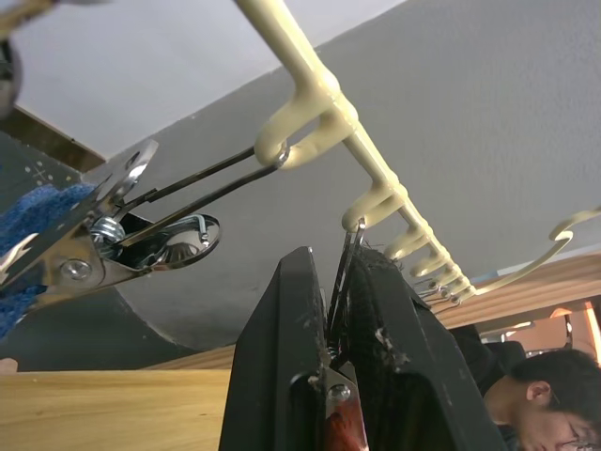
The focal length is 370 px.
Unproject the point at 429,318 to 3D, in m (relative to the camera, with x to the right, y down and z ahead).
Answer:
(0.026, 0.019, 0.071)

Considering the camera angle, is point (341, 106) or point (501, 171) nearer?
point (341, 106)

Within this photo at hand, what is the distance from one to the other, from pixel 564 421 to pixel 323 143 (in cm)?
97.2

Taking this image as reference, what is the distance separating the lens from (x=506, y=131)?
2.181 ft

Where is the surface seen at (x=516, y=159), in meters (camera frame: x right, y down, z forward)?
(0.407, -0.112, 0.664)

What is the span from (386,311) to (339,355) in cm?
2.0

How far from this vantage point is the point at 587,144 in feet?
2.05

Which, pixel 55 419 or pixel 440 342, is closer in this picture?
pixel 440 342

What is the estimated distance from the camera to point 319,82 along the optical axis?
3.15 inches

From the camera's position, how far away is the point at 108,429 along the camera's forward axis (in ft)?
0.84

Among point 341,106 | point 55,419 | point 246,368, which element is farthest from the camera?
point 55,419

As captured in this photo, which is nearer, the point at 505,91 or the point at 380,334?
the point at 380,334

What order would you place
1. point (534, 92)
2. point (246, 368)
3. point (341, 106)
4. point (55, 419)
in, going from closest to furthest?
point (246, 368) → point (341, 106) → point (55, 419) → point (534, 92)

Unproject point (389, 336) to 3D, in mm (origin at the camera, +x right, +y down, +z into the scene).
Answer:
(16, 20, 63)

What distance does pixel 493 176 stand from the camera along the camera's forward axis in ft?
2.23

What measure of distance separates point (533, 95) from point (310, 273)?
74.8cm

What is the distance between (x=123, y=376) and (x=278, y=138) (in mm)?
267

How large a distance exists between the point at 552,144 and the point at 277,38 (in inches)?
29.04

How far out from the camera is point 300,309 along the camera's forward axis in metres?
0.07

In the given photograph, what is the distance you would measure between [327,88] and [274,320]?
5.1 centimetres

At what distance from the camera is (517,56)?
0.66 m

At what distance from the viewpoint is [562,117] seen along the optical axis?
63.3 cm

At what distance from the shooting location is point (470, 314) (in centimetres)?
43.1
